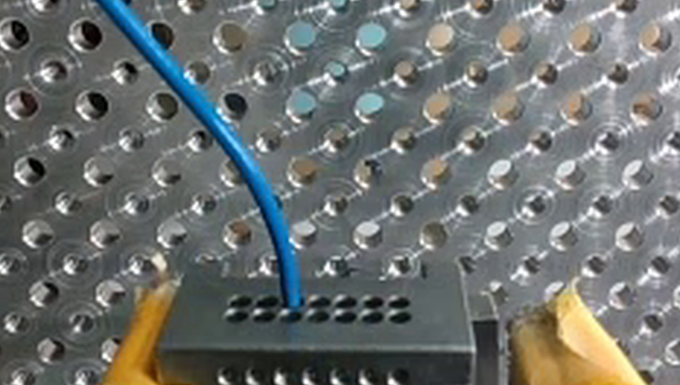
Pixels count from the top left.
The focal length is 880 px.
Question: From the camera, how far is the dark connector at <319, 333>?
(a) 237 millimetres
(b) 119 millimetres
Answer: (b)

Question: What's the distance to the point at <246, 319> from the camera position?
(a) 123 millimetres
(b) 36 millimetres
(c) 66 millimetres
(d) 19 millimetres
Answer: (a)

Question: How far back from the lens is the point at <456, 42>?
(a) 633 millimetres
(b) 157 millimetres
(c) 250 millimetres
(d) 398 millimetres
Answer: (c)

